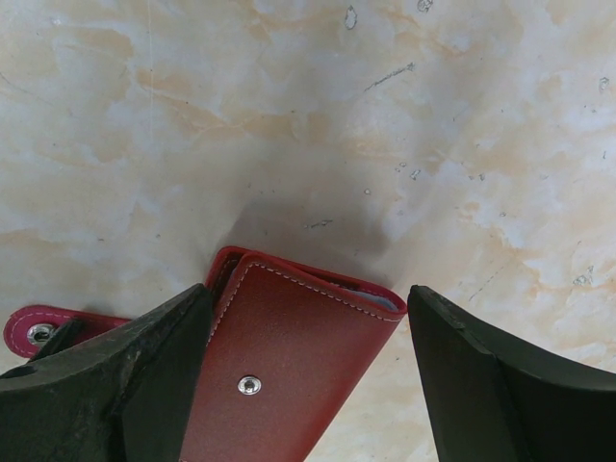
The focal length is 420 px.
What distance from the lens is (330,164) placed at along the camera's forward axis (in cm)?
14.4

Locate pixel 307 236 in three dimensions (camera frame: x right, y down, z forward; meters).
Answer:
(0.000, 0.002, 0.156)

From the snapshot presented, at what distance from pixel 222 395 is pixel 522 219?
0.142 metres

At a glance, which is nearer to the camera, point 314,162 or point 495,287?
point 314,162

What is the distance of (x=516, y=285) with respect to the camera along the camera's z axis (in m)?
0.191

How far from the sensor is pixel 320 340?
15.5 cm

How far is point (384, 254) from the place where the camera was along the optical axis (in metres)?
0.168

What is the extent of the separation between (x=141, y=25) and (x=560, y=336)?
9.29 inches

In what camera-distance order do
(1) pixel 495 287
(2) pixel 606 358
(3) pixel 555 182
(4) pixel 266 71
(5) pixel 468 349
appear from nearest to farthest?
(5) pixel 468 349, (4) pixel 266 71, (3) pixel 555 182, (1) pixel 495 287, (2) pixel 606 358

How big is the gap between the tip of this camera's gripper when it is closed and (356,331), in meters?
0.024

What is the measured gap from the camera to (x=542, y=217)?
174 millimetres

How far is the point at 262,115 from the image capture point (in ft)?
0.434

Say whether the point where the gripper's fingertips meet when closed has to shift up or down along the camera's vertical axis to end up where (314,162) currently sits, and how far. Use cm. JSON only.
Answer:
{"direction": "up", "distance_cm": 4.5}

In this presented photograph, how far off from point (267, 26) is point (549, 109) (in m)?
0.106

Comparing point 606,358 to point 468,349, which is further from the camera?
point 606,358

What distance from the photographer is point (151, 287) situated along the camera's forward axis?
0.506 ft

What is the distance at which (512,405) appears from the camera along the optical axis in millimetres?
71

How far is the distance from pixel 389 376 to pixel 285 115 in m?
0.138

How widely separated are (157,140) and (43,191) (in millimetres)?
39

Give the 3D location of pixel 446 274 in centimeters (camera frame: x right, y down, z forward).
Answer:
(6.0, 1.9, 17.9)

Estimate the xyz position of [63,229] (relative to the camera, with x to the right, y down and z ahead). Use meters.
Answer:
(-0.080, 0.000, 0.138)

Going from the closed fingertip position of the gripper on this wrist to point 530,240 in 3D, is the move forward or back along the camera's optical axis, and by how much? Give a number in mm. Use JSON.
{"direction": "forward", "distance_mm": 31}

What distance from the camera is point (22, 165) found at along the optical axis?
0.126 m

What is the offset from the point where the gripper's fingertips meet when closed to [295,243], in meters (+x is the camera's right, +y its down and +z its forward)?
(-0.005, -0.017, 0.008)

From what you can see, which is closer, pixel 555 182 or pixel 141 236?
pixel 141 236

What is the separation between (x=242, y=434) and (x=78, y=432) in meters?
0.116

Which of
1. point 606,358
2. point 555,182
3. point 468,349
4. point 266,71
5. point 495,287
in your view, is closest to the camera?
point 468,349
